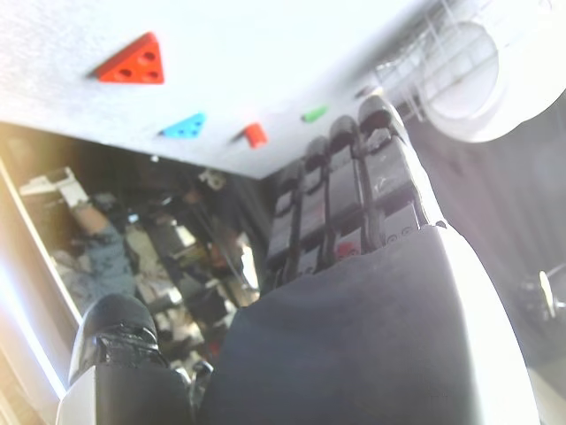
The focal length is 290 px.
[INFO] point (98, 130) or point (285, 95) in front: point (98, 130)
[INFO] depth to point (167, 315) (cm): 236
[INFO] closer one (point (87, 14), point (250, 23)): point (87, 14)
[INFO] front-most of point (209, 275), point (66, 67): point (66, 67)
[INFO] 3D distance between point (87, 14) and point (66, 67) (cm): 5
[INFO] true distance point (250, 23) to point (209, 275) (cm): 237
